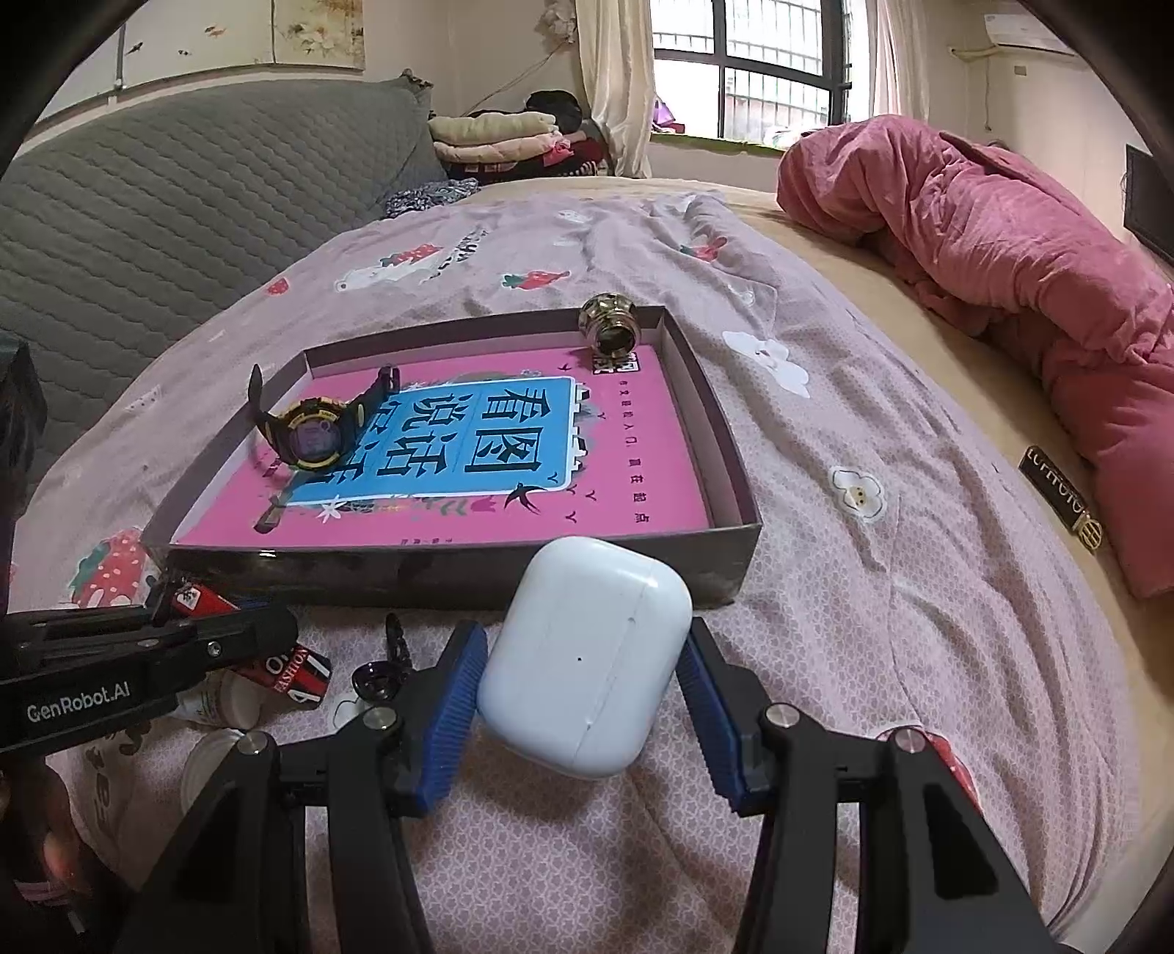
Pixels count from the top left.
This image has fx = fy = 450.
How far is the brass knob at x=611, y=327 away from the white earbud case at x=588, y=654? (in centimetres) 23.5 centimeters
I'm curious how wide the white earbud case is. (in centimetres) 4.3 centimeters
What's the distance between the black-and-yellow watch at x=312, y=434 and the shallow cardboard tray at x=456, y=569? (in centimetres) 13.5 centimeters
